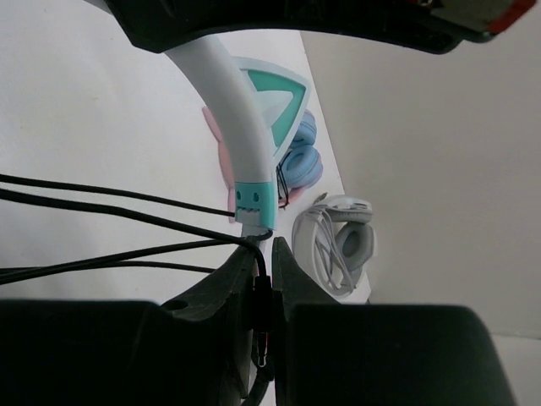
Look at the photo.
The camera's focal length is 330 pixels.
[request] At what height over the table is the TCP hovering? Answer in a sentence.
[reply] The drop is 0.257 m.
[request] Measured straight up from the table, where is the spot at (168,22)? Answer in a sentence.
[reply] Its height is 0.262 m.
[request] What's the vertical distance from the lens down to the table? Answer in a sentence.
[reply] It's 0.352 m up.
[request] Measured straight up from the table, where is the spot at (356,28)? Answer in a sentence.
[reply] It's 0.326 m up.
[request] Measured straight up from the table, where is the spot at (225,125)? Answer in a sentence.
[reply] Its height is 0.248 m.
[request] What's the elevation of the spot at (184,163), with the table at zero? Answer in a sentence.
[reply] It's 0.000 m up.
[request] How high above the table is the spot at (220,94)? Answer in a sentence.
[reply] Its height is 0.254 m.
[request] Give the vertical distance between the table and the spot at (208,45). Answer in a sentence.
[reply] Its height is 0.259 m.
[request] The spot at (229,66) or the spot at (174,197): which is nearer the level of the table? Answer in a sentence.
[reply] The spot at (174,197) is lower.
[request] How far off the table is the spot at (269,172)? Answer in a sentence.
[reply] Its height is 0.260 m.
